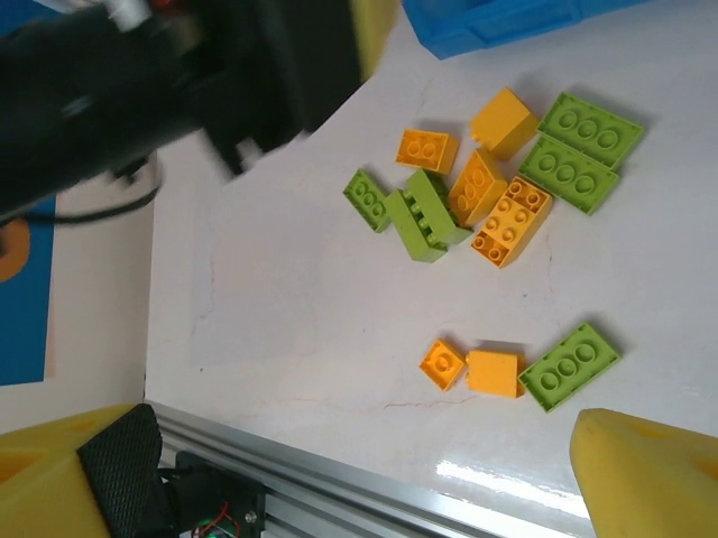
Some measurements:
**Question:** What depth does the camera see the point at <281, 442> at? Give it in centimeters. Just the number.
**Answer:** 50.5

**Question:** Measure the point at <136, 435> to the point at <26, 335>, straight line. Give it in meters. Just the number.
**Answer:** 0.765

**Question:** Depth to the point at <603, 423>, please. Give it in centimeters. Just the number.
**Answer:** 8.3

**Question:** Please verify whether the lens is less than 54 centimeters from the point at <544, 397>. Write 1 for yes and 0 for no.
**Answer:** 1

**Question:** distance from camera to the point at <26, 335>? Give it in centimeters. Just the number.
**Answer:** 68.3

